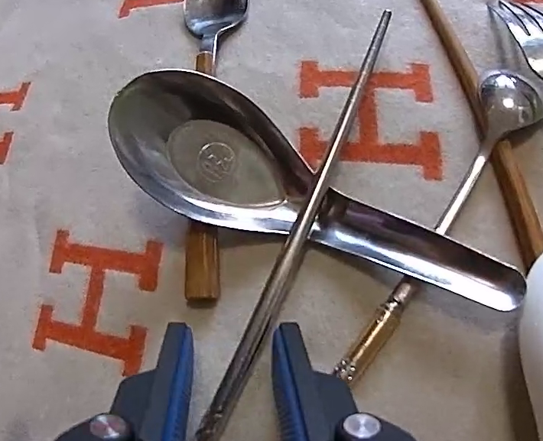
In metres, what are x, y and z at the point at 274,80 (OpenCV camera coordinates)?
(0.002, -0.050, 0.161)

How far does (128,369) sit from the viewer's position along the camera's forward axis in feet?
0.444

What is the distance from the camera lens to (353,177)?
0.142 meters

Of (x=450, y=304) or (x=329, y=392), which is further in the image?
(x=450, y=304)

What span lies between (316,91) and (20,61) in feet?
0.503

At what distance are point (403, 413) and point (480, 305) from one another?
36mm

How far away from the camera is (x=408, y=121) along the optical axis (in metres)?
0.144

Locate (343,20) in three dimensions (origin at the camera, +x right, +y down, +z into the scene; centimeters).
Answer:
(2.8, -7.6, 16.5)

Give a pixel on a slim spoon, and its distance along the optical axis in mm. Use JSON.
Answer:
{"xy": [509, 98], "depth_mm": 131}

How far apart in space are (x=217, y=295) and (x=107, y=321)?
0.039 m

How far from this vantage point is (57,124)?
178 millimetres

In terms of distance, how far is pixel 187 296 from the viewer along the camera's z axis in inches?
5.33

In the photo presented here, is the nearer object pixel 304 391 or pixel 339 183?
pixel 304 391

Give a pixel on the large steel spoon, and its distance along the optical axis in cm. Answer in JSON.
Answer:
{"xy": [221, 159], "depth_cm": 13.8}

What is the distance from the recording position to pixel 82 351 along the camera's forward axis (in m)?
0.140

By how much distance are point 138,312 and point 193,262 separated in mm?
25

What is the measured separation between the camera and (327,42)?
0.162 meters

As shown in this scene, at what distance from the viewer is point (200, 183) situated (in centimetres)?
13.5

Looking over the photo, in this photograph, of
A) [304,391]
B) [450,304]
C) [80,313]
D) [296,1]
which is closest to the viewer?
[304,391]
